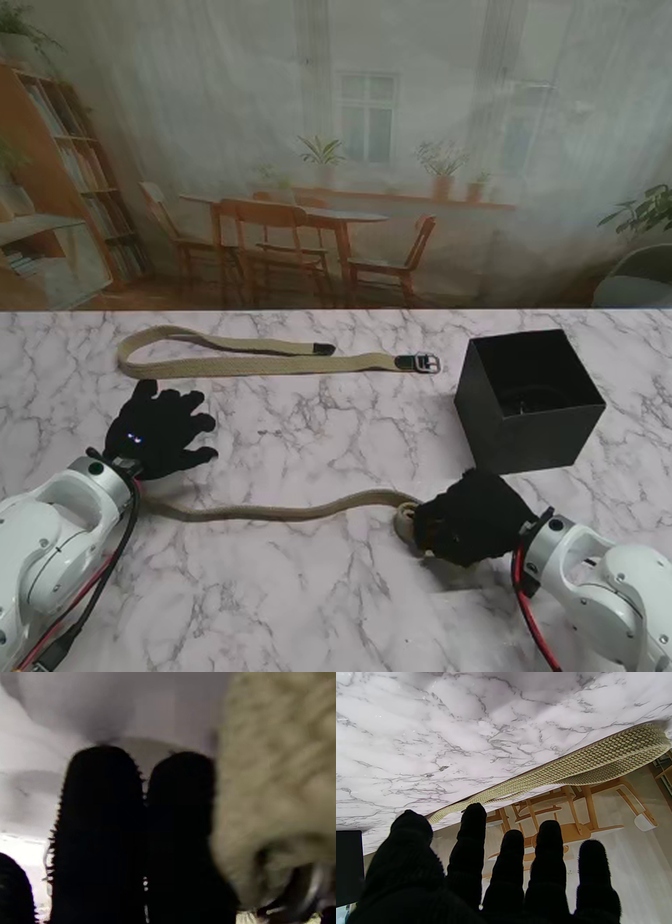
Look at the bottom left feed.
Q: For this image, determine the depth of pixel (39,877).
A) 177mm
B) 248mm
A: A)
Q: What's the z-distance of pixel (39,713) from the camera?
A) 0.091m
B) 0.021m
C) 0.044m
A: A)
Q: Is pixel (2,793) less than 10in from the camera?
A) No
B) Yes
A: B)
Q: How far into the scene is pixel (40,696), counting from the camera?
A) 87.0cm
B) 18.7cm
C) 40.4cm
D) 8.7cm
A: D)
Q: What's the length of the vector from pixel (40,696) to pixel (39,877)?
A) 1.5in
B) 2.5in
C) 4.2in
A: C)
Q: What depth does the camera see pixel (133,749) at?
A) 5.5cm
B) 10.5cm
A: B)
